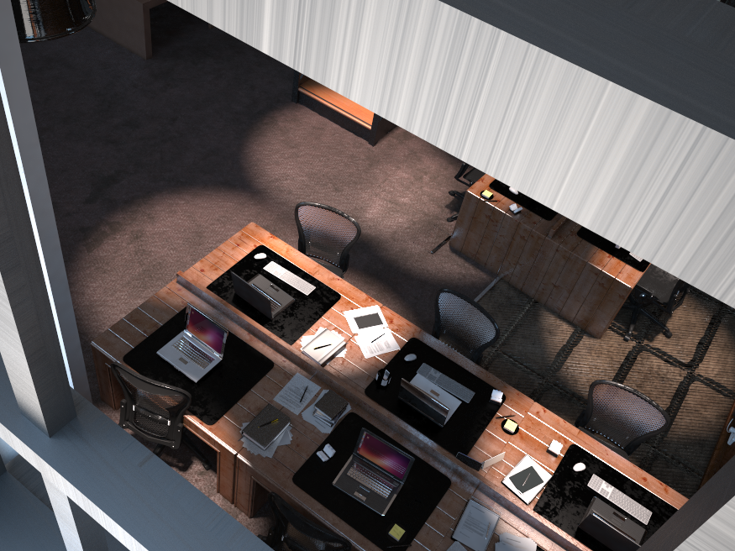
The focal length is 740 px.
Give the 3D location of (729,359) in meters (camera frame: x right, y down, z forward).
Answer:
(3.46, 0.81, 7.14)

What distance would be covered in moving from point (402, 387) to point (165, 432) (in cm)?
167

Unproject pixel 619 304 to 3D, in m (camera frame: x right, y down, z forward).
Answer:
(2.26, 0.26, 6.69)

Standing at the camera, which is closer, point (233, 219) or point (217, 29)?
point (233, 219)

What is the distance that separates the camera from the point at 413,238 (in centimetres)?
759

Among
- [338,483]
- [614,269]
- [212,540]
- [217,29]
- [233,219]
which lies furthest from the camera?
[217,29]

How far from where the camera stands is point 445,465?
5.03 metres

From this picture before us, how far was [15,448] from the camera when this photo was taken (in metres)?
1.07

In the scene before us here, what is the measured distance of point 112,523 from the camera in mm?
980

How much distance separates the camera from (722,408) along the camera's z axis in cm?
672

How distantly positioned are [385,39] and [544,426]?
17.6 feet

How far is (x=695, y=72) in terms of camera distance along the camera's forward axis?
27 centimetres

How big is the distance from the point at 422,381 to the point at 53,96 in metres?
5.54

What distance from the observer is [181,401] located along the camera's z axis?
16.5 feet

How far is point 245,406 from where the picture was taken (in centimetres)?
510

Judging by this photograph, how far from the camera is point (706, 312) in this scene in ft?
24.7

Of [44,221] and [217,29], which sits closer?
[44,221]

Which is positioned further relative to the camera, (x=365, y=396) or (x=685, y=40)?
(x=365, y=396)

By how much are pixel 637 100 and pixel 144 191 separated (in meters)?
7.58

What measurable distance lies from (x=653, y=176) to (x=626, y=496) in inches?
209

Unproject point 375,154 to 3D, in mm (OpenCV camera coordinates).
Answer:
(95, -1374, 8435)

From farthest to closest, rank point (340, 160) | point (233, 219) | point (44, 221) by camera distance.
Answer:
point (340, 160)
point (233, 219)
point (44, 221)

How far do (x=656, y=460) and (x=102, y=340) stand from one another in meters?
4.53
